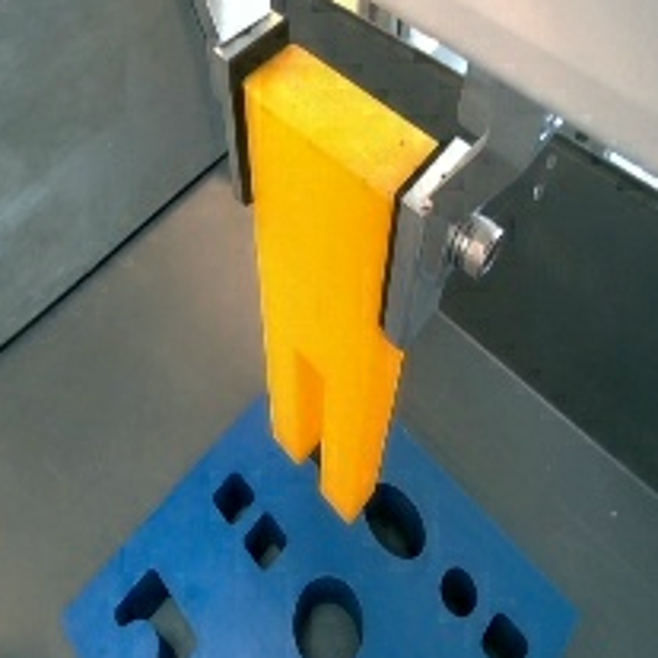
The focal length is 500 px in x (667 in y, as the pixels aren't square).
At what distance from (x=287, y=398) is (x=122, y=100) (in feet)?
1.359

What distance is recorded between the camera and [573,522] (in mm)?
380

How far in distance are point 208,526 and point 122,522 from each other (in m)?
0.095

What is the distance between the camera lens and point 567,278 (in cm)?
37.8

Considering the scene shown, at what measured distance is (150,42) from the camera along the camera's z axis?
52.7 cm

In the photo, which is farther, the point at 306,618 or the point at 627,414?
the point at 627,414

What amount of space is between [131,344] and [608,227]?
39.1 cm

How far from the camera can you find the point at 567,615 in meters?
0.303

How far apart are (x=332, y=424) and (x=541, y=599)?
19.9cm

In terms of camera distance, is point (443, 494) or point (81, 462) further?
point (81, 462)

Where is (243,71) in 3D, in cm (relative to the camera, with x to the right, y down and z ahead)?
(-2.3, -5.1, 13.2)

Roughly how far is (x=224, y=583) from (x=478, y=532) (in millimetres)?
166

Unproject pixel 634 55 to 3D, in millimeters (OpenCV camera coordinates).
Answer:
(38, -26, 64)

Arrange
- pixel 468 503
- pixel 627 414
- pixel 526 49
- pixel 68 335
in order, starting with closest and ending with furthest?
pixel 526 49
pixel 468 503
pixel 627 414
pixel 68 335

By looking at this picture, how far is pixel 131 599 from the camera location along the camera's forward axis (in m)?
0.310

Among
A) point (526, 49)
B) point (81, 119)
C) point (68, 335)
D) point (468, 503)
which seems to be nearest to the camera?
point (526, 49)

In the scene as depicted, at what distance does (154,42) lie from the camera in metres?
0.529

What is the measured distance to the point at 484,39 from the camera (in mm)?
76

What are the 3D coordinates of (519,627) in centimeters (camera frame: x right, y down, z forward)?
(11.4, 13.5, 29.9)

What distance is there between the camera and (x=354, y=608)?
322mm

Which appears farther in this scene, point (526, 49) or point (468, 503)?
point (468, 503)

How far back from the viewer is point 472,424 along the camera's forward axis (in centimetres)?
41.7

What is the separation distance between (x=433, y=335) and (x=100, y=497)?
0.994 feet
